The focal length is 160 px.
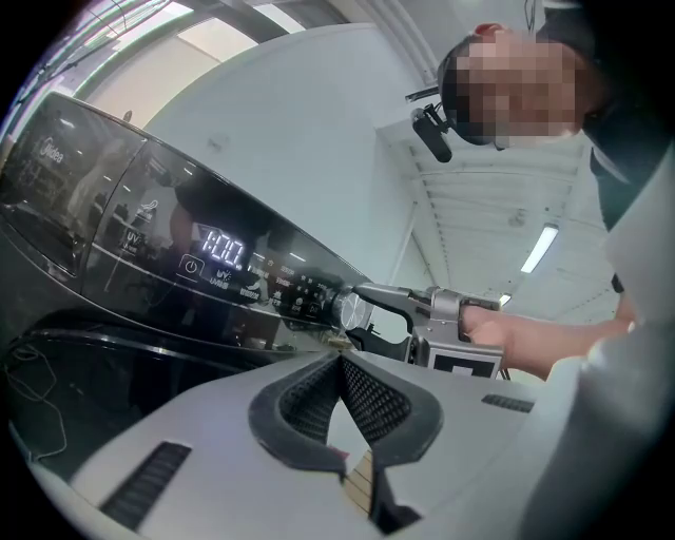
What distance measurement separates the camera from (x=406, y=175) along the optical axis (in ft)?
5.805

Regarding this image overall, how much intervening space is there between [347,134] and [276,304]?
4.957ft

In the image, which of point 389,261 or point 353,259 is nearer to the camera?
point 353,259

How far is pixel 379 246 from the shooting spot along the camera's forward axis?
1.696m

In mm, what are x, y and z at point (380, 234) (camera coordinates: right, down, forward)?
(455, -422, 1666)

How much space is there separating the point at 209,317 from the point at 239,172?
915mm

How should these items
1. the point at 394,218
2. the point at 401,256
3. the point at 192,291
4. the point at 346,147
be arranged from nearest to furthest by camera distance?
the point at 192,291 < the point at 346,147 < the point at 394,218 < the point at 401,256

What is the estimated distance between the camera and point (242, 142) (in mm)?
640

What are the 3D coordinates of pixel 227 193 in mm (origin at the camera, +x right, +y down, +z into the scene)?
(-92, -67, 109)

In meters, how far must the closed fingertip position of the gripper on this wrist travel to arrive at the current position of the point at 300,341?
0.099

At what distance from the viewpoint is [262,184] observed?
78.3 cm

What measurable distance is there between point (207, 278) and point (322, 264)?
4.84 inches

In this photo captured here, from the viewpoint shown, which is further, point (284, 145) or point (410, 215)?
point (410, 215)

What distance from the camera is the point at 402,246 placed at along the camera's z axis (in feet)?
6.787

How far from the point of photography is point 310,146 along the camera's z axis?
90.8 centimetres

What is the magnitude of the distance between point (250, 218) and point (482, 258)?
422.9 cm

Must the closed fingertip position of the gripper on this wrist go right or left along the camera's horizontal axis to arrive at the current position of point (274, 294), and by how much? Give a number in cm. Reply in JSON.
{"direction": "left", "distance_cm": 7.3}

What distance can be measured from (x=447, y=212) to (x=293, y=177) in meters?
2.525

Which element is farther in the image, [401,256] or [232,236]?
[401,256]

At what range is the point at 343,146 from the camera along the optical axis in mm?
1079

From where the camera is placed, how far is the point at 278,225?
5.78 inches

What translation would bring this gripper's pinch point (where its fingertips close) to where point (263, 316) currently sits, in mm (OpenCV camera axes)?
(-84, -9, 39)

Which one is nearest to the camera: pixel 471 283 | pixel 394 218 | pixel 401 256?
pixel 394 218

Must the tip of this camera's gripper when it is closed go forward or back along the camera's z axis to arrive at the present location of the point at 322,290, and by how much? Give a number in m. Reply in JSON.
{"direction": "forward", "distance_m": 0.089}

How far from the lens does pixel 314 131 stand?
0.892 metres

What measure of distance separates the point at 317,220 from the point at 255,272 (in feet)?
3.378

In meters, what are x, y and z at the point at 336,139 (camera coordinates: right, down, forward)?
(-0.010, -1.045, 1.026)
